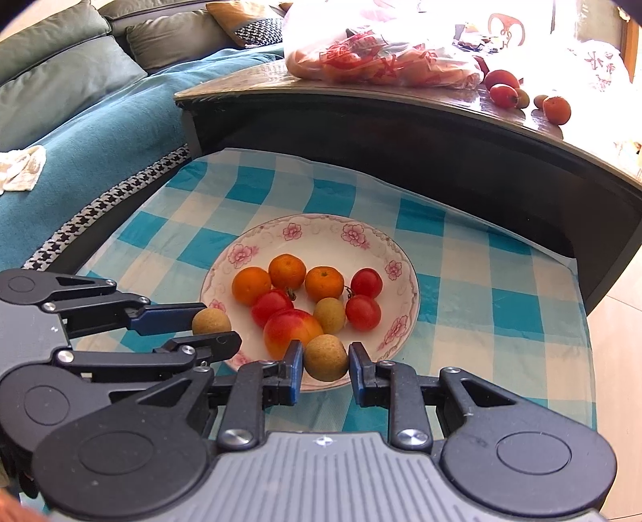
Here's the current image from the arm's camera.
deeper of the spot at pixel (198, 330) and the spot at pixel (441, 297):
The spot at pixel (441, 297)
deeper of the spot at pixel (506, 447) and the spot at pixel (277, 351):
The spot at pixel (277, 351)
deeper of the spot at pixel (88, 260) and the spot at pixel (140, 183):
The spot at pixel (140, 183)
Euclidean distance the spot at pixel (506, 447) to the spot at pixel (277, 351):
0.175 metres
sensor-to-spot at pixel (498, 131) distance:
0.220 metres
